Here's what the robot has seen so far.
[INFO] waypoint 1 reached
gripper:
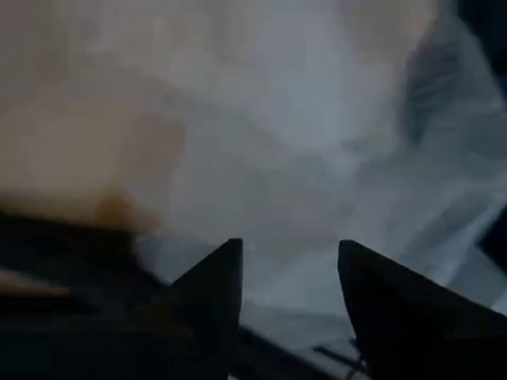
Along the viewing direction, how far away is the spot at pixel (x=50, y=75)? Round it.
Approx. 17 cm.
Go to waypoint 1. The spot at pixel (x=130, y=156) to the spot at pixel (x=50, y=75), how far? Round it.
Approx. 6 cm.
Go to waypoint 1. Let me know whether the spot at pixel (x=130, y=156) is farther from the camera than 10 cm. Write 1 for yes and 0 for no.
1
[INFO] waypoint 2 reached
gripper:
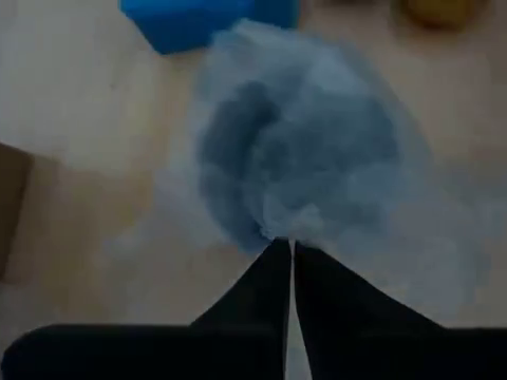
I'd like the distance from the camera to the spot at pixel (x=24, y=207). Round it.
Approx. 28 cm.
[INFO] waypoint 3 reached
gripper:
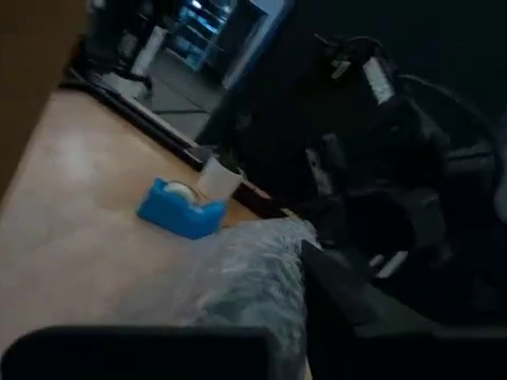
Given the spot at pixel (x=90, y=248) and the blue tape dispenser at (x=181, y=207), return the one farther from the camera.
The blue tape dispenser at (x=181, y=207).
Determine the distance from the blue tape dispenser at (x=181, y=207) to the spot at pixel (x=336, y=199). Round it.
Approx. 27 cm.
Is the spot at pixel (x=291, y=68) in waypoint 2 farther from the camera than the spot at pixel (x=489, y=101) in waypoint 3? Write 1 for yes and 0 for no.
0
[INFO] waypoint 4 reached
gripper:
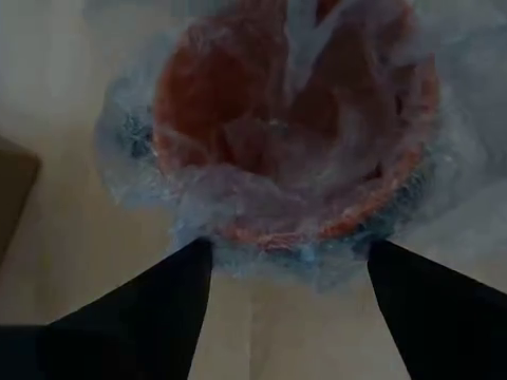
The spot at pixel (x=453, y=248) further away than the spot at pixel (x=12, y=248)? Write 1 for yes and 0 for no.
0
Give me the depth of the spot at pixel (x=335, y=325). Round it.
Approx. 20 cm.
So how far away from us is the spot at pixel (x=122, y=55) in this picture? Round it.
Approx. 25 cm.
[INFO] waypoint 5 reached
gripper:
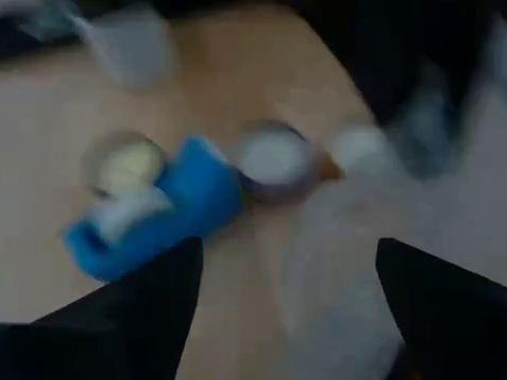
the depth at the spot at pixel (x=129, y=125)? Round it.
Approx. 35 cm.
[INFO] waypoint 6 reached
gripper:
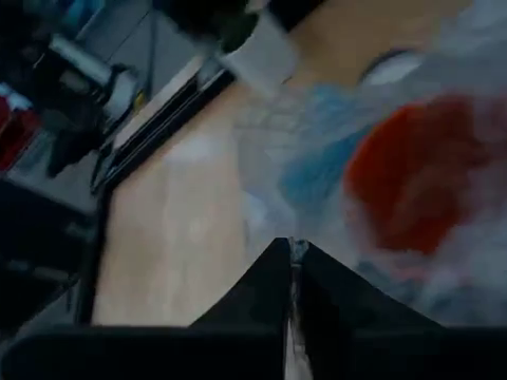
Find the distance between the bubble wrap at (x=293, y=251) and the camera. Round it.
Approx. 9 cm.
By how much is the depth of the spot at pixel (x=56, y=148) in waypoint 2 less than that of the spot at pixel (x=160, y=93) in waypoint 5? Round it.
9 cm.
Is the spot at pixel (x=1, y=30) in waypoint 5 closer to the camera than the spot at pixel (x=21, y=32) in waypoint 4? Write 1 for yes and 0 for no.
0
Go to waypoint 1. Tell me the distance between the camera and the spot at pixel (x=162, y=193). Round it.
Approx. 24 cm.
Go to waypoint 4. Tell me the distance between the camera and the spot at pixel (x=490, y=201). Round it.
Approx. 18 cm.
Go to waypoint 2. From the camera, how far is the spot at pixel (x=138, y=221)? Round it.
Approx. 26 cm.
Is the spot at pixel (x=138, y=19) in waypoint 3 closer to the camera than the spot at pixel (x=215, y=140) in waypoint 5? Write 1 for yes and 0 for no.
0
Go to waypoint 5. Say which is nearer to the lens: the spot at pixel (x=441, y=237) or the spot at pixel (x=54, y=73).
The spot at pixel (x=441, y=237).
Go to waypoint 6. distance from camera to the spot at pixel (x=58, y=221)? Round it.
Approx. 172 cm.
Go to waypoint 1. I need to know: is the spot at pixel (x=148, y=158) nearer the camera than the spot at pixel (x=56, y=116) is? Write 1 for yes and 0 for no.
0
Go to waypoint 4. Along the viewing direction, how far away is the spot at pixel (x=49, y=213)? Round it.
Approx. 25 cm.
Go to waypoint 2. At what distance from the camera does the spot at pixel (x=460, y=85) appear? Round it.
Approx. 24 cm.
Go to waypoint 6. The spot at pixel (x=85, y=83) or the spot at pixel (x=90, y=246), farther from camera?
The spot at pixel (x=85, y=83).
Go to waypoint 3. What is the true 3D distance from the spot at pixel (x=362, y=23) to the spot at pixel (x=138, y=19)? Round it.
Approx. 266 cm.
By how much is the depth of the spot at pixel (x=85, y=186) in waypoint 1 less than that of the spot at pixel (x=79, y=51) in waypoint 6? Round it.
243 cm.
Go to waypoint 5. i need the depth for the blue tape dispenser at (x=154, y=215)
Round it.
Approx. 24 cm.
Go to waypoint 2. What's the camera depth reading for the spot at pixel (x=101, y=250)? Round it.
Approx. 26 cm.
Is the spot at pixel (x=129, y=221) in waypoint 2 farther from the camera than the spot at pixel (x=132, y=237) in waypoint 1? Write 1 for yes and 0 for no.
1
